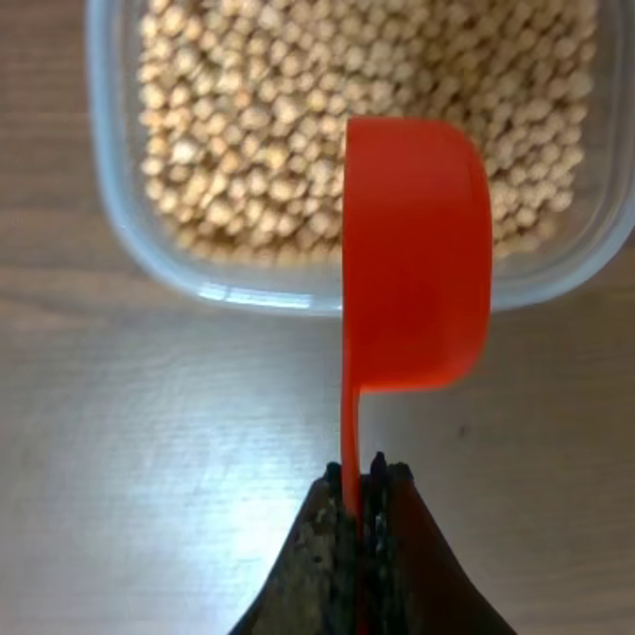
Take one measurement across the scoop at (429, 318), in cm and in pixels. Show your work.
Physical size: about 2.7 cm
Edge pixels: (344, 317), (487, 319)
Size in pixels = sqrt((487 - 344)^2 + (319 - 317)^2) = 143 px
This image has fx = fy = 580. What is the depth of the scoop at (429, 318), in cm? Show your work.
Distance = focal length * physical size / size in pixels = 580 * 2.7 / 143 = 11.0 cm
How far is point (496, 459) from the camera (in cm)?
26.7
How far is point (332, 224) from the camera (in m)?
0.189
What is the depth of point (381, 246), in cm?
10.4
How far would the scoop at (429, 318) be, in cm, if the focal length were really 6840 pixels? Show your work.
Distance = focal length * physical size / size in pixels = 6840 * 2.7 / 143 = 129.1 cm
